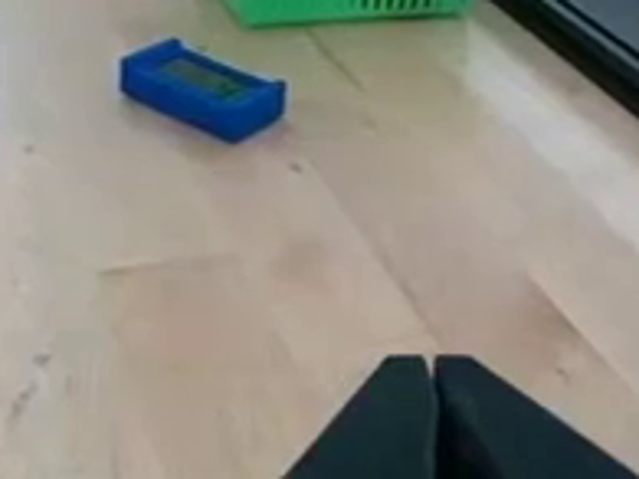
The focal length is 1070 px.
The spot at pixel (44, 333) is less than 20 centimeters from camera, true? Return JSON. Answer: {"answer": false}
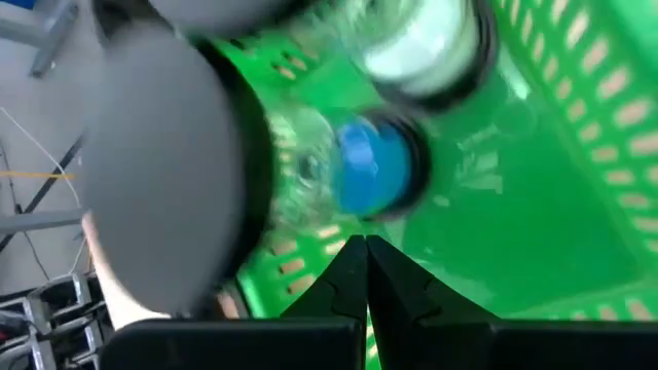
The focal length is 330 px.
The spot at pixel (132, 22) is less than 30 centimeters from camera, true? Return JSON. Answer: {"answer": true}
